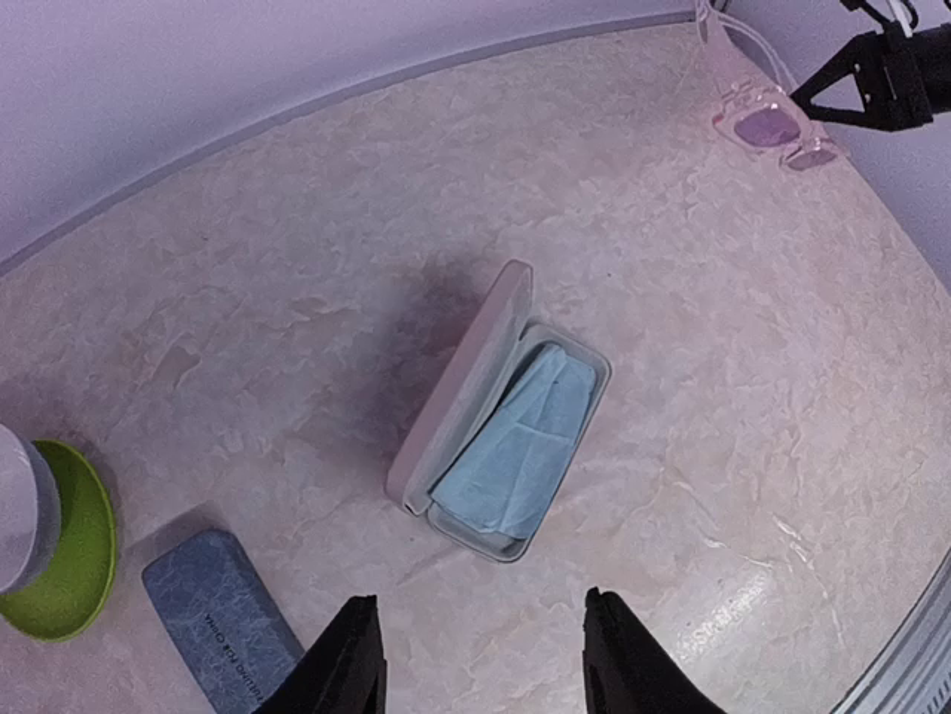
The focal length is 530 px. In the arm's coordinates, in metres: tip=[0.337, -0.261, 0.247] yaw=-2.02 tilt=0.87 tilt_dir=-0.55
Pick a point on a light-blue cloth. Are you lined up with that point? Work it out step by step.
Light-blue cloth: at (500, 487)
Where the gripper would land if it went straight down: (442, 587)
Offset right in the picture ≈ 0.039 m
Offset up in the picture ≈ 0.065 m
Picture right, in the arm's axes = (cos(yaw), sin(yaw)) = (cos(-2.02), sin(-2.02)) = (-0.434, -0.901)
Picture up, in the arm's axes = (-sin(yaw), cos(yaw)) = (0.901, -0.434)
Move = offset right × picture right + offset up × picture up = 0.039 × (-0.434, -0.901) + 0.065 × (0.901, -0.434) = (0.042, -0.063) m
New position = tip + move = (0.337, -0.261) + (0.042, -0.063) = (0.379, -0.324) m
Length of the move = √(0.042² + (-0.063)²) = 0.076 m
Lined up (within 0.02 m)? 0.076 ≥ 0.02, so no
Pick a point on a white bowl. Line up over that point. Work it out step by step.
White bowl: at (27, 487)
Where the gripper would land if it went straight down: (442, 587)
Offset right in the picture ≈ -0.267 m
Offset up in the picture ≈ 0.034 m
Picture right, in the arm's axes = (cos(yaw), sin(yaw)) = (cos(-2.02), sin(-2.02)) = (-0.434, -0.901)
Picture up, in the arm's axes = (-sin(yaw), cos(yaw)) = (0.901, -0.434)
Move = offset right × picture right + offset up × picture up = -0.267 × (-0.434, -0.901) + 0.034 × (0.901, -0.434) = (0.147, 0.226) m
New position = tip + move = (0.337, -0.261) + (0.147, 0.226) = (0.484, -0.035) m
Length of the move = √(0.147² + 0.226²) = 0.270 m
Lined up before moving (within 0.02 m)? 0.270 ≥ 0.02, so no
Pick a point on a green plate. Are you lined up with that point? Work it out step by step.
Green plate: at (61, 603)
Where the gripper would land if it went straight down: (442, 587)
Offset right in the picture ≈ -0.280 m
Offset up in the picture ≈ -0.042 m
Picture right, in the arm's axes = (cos(yaw), sin(yaw)) = (cos(-2.02), sin(-2.02)) = (-0.434, -0.901)
Picture up, in the arm's axes = (-sin(yaw), cos(yaw)) = (0.901, -0.434)
Move = offset right × picture right + offset up × picture up = -0.280 × (-0.434, -0.901) + (-0.042) × (0.901, -0.434) = (0.084, 0.271) m
New position = tip + move = (0.337, -0.261) + (0.084, 0.271) = (0.421, 0.010) m
Length of the move = √(0.084² + 0.271²) = 0.284 m
Lined up (within 0.02 m)? 0.284 ≥ 0.02, so no
